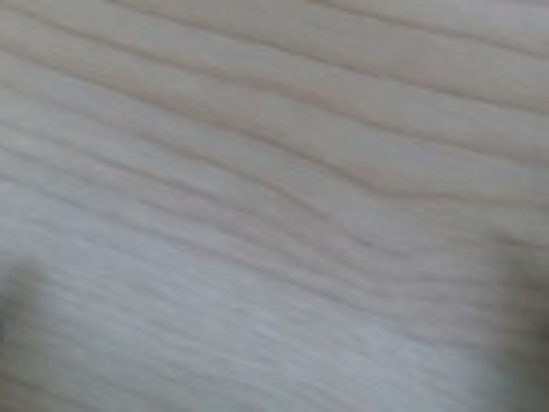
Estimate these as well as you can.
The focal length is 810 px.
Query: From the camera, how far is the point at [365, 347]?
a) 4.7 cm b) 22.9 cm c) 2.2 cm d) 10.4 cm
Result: d
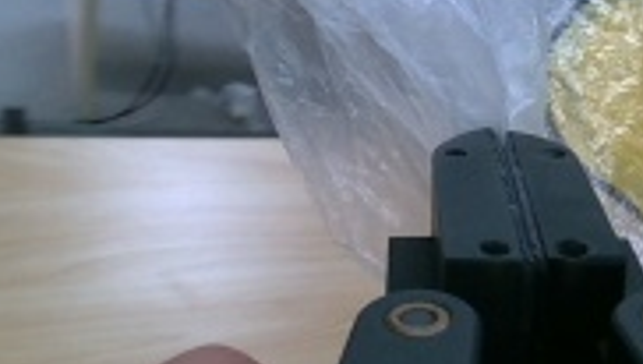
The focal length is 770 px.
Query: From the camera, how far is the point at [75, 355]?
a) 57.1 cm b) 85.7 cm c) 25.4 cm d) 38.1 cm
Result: d
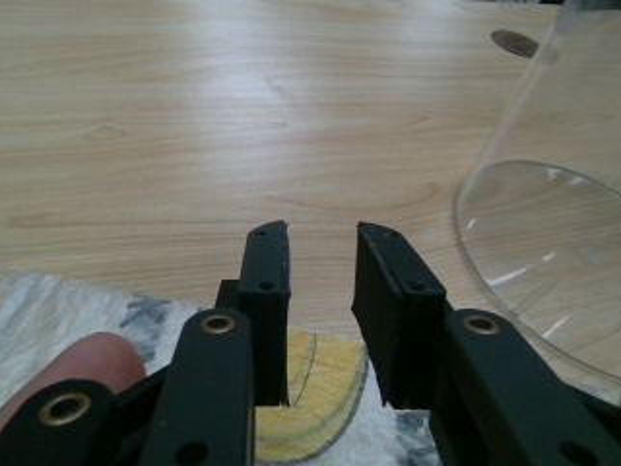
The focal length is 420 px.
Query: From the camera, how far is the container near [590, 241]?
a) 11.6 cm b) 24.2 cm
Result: b
